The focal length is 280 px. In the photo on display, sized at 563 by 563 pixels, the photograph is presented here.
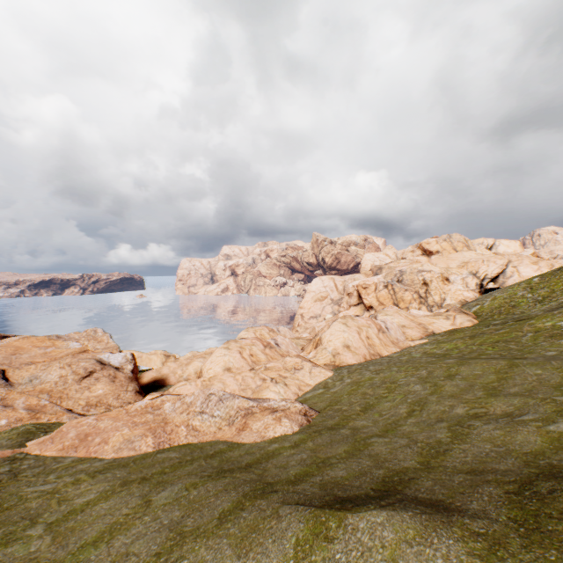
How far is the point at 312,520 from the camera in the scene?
616 cm

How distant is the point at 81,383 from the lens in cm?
3111

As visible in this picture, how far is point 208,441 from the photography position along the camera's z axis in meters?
16.7

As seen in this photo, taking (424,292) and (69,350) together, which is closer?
(69,350)

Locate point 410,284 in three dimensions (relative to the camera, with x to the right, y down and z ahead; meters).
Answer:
(33.36, 0.80, 72.88)

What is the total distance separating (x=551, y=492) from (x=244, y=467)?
9951 millimetres

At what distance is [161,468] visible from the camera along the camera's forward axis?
517 inches

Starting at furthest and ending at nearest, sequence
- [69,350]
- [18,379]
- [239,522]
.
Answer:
[69,350]
[18,379]
[239,522]

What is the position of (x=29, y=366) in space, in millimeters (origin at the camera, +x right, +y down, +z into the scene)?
(-29321, 9876, 32750)

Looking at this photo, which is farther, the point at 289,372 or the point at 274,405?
the point at 289,372

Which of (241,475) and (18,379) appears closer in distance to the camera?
(241,475)

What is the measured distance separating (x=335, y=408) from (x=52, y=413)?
2497cm

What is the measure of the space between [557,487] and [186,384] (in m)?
25.5

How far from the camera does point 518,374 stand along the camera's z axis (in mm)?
17641

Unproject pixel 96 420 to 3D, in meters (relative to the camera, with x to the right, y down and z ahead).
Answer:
(-12.60, 9.49, 19.16)

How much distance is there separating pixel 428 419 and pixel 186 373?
121 feet

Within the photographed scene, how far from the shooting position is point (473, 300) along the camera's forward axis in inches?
2557

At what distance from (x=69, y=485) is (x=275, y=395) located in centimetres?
1501

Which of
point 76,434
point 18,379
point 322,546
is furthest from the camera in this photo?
point 18,379

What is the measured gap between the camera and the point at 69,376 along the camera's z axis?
31656mm

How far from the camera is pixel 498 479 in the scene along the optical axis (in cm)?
739

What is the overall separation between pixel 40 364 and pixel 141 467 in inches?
1146

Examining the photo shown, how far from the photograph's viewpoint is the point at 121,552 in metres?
7.67
